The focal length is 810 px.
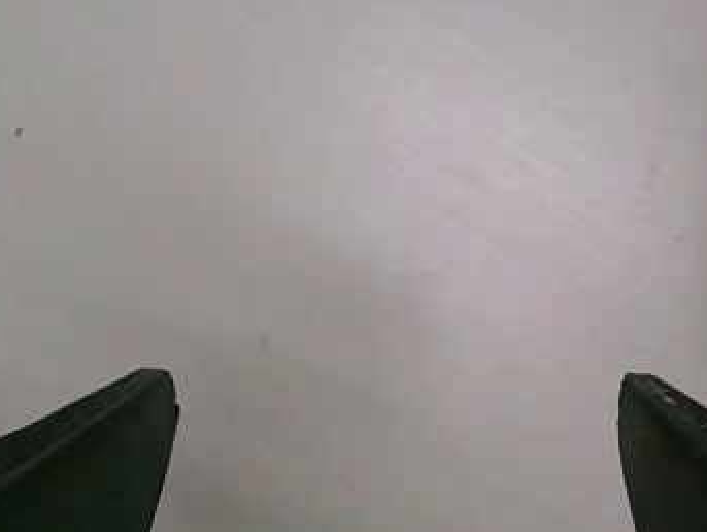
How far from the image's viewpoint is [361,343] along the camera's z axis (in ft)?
1.14

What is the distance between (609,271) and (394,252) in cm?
9.6

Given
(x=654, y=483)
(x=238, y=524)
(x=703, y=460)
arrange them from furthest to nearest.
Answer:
1. (x=238, y=524)
2. (x=654, y=483)
3. (x=703, y=460)

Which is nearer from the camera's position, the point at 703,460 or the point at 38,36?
the point at 703,460

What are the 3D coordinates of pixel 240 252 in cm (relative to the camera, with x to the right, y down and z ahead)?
(-4.7, -0.5, 34.9)

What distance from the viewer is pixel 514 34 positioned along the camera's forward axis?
0.35 metres

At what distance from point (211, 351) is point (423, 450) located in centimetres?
10.0

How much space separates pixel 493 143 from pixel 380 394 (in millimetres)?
120

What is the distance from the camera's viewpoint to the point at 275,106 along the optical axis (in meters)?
0.35

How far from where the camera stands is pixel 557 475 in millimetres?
348

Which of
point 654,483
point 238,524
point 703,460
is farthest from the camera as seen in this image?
point 238,524

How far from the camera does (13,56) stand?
13.82 inches

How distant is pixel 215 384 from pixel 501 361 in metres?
0.12

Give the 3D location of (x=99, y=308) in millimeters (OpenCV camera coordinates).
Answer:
(-105, 18, 348)

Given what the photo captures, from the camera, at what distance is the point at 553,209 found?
0.35m

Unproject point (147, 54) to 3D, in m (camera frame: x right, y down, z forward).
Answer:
(-0.086, -0.089, 0.352)

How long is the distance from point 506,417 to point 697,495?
251 mm

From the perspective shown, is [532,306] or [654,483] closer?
[654,483]

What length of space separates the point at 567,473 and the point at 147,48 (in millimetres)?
257

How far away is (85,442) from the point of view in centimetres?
11.5

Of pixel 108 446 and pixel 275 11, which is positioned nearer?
pixel 108 446

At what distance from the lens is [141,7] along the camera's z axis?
1.156ft

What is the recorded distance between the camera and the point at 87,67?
351 millimetres
